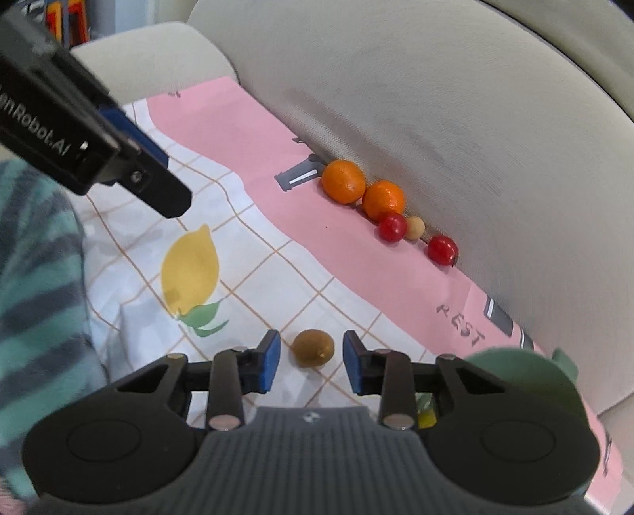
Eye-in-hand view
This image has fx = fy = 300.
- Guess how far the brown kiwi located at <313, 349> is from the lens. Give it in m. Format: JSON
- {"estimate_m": 0.193}
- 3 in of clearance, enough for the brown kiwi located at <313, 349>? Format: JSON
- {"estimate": true}
